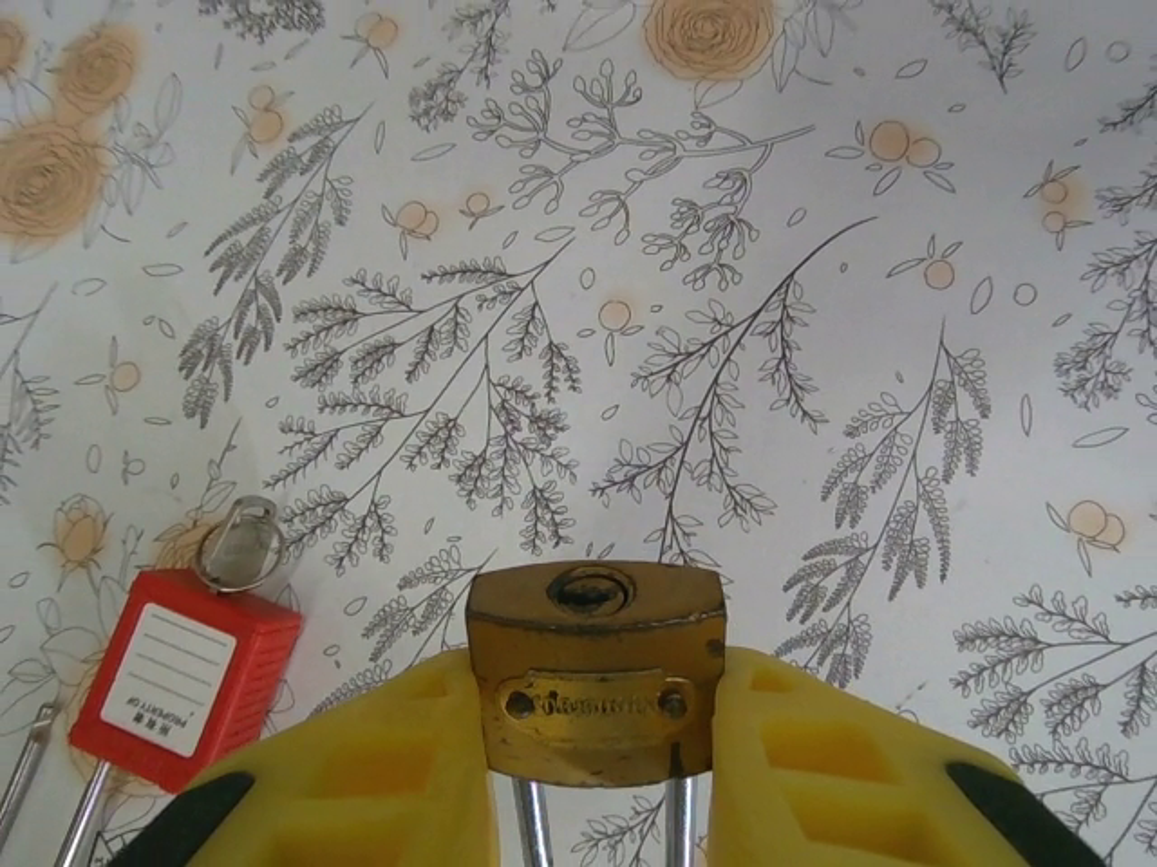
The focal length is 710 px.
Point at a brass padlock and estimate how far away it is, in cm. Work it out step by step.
Pixel: (597, 633)
Edge pixels: (476, 674), (722, 674)
Apparent size = 722 − 476 = 246 px
True size ≈ 2.9 cm
Distance = focal length × true size / apparent size = 710 × 2.9 / 246 = 8.4 cm
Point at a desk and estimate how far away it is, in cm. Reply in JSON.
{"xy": [850, 271], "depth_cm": 19.5}
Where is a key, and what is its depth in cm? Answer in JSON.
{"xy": [243, 542], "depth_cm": 19.7}
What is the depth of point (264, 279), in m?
0.21
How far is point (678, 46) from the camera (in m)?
0.21
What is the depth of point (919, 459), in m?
0.18
